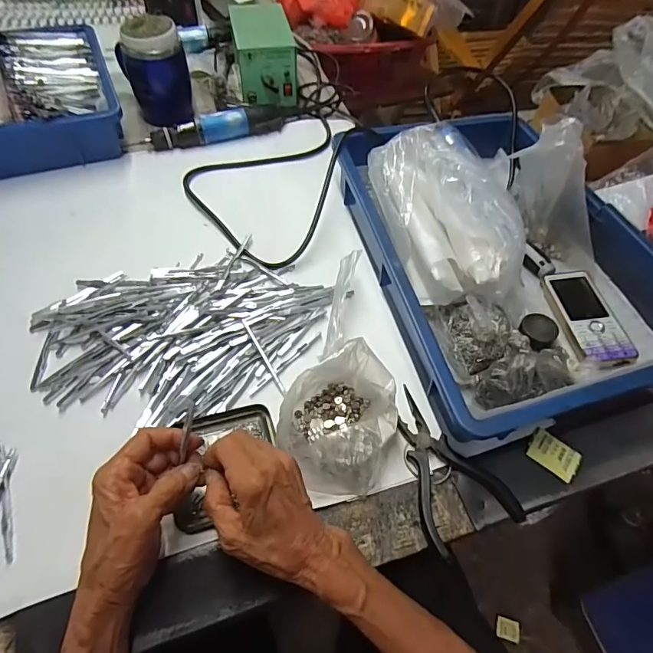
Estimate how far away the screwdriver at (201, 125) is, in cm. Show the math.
Opposite edges: (125, 146), (300, 111)
Actual size across the line of sight ≈ 26.9 cm
Size in the image = √((300 - 125)² + (146 - 111)²) = 178 px
Focal length ≈ 440 px
Distance = focal length · actual size / size in the image = 440 · 26.9 / 178 = 66.5 cm
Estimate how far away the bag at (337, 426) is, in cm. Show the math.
Opposite edges: (355, 337), (355, 495)
Actual size across the line of sight ≈ 14.2 cm
Size in the image = 495 - 337 = 158 px
Distance = focal length · actual size / size in the image = 440 · 14.2 / 158 = 39.5 cm
